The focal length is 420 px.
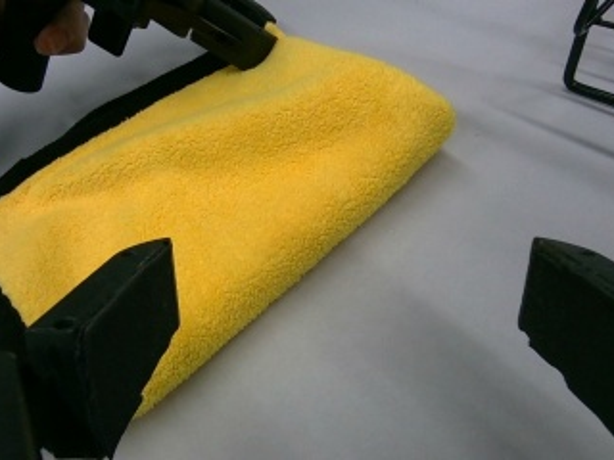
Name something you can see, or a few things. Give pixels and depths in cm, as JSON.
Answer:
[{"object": "folded yellow cloth", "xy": [221, 161], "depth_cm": 18.2}]

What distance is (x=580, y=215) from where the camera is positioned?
15.3cm

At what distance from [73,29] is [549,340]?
0.248 m

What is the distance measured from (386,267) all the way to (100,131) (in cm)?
16.8

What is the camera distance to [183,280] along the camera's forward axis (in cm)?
15.7

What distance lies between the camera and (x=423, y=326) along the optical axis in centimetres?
14.5

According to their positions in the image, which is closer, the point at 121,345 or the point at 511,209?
the point at 121,345

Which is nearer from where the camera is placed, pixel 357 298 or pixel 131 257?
pixel 131 257

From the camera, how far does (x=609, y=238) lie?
146mm

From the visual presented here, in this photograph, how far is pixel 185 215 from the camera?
0.175 m

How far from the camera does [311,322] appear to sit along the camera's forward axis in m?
0.155

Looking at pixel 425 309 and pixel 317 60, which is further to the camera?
pixel 317 60

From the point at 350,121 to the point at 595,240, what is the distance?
0.335 ft

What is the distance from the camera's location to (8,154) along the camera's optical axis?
26.1cm

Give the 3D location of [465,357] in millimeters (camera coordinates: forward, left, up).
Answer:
(136, -52, -42)

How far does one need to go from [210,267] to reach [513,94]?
0.515 ft

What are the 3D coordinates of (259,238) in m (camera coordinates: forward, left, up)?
(0.160, 0.018, -0.003)

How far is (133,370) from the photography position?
0.246 feet
